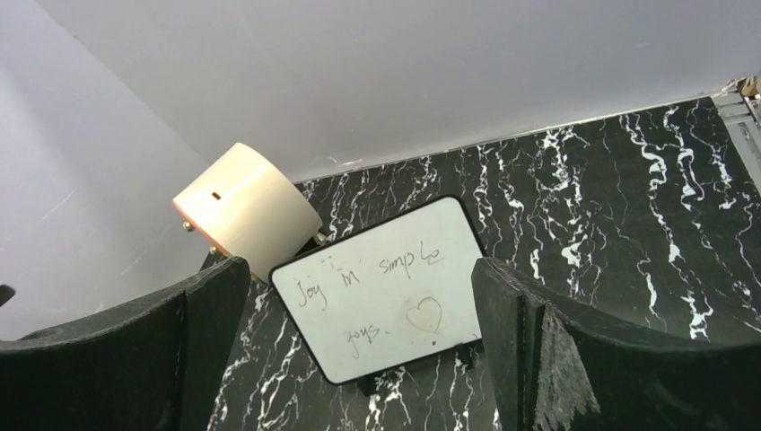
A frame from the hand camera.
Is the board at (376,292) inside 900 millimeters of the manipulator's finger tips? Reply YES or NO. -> YES
